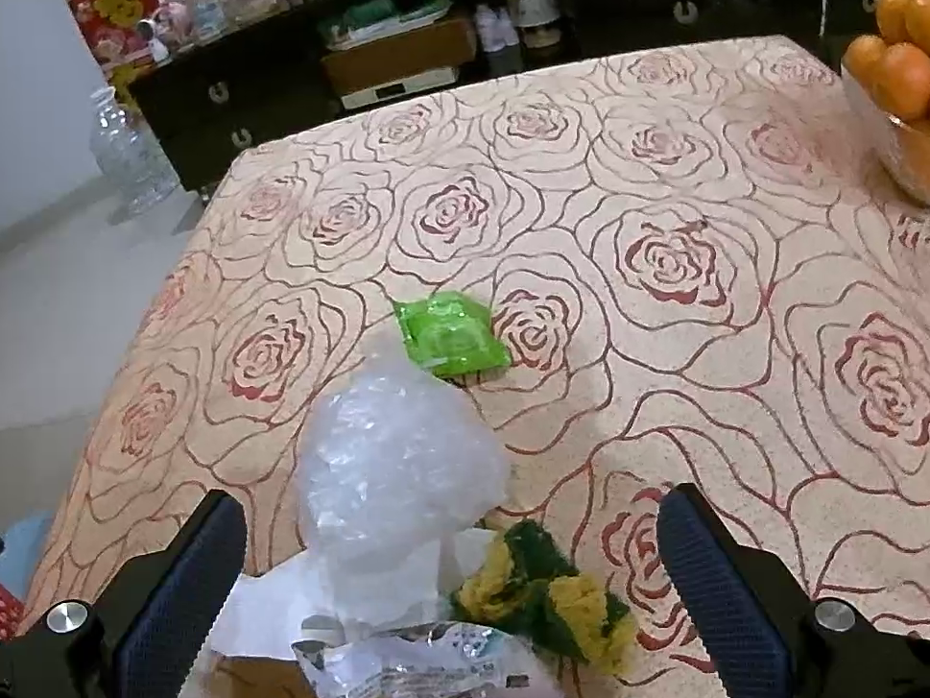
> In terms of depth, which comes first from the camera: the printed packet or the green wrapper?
the printed packet
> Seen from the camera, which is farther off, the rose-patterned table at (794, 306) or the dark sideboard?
the dark sideboard
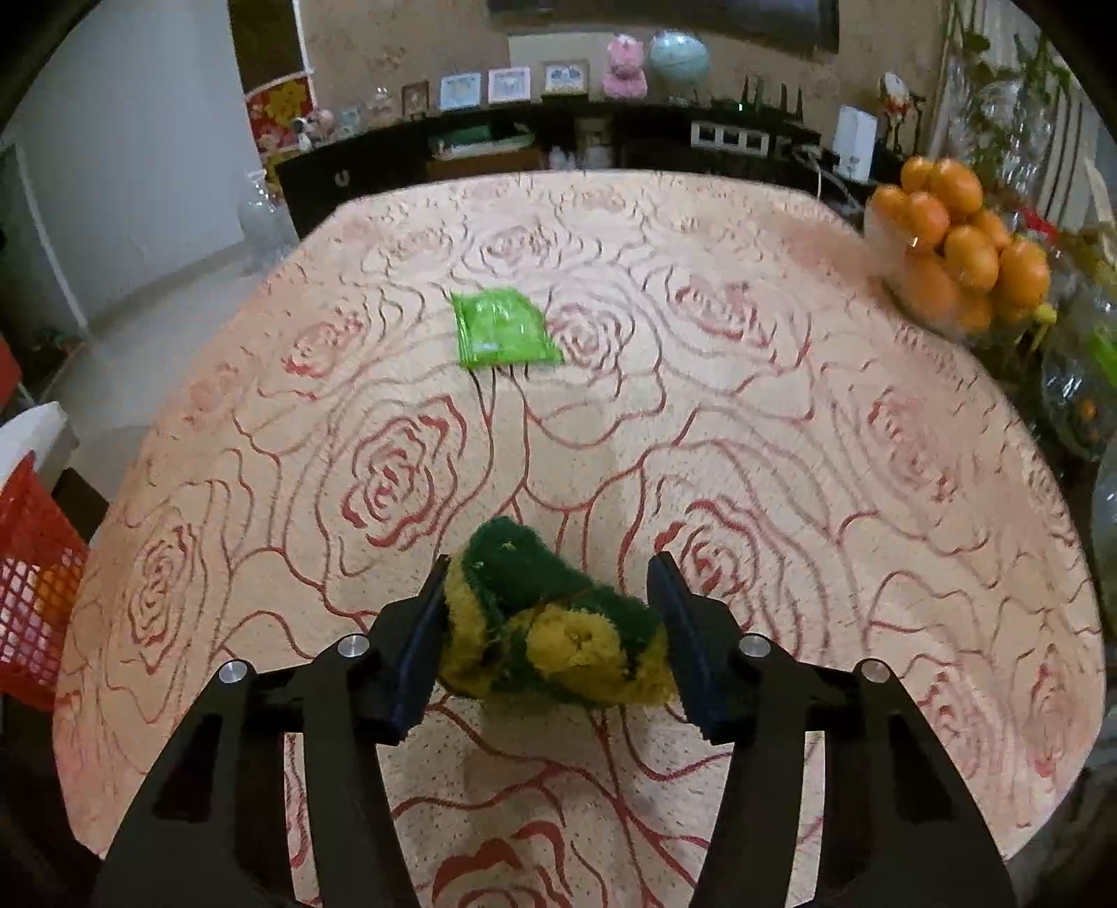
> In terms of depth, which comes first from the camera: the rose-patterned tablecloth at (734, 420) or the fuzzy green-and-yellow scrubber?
the fuzzy green-and-yellow scrubber
